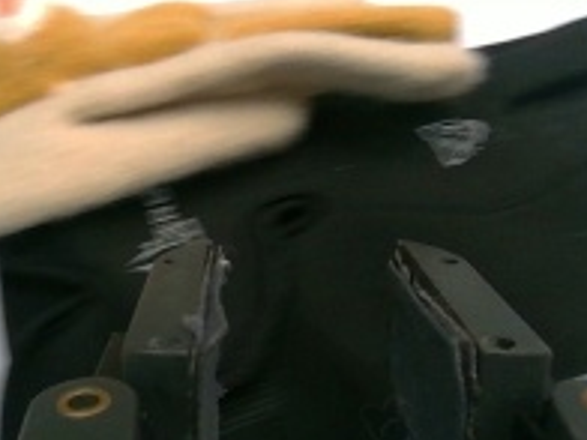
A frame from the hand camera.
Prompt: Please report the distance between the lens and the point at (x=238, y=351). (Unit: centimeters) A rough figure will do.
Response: Its depth is about 13 centimeters.

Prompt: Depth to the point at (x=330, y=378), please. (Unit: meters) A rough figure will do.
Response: Around 0.13 meters.

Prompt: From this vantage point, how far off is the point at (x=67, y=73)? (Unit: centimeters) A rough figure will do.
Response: Roughly 16 centimeters.

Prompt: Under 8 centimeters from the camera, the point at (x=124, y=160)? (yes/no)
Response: No.

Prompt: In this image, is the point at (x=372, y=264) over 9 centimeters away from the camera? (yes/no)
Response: Yes.

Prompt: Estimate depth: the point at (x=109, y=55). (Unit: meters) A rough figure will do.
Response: About 0.16 meters from the camera.

